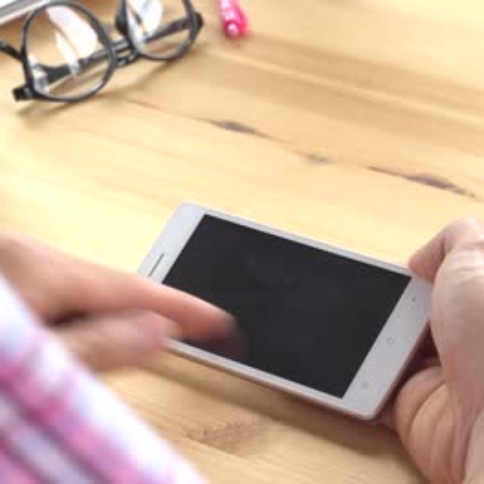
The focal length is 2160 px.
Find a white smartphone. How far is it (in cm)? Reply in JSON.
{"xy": [294, 307], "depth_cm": 104.8}
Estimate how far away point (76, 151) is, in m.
1.181
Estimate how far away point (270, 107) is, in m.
1.230
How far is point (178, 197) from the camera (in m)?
1.147
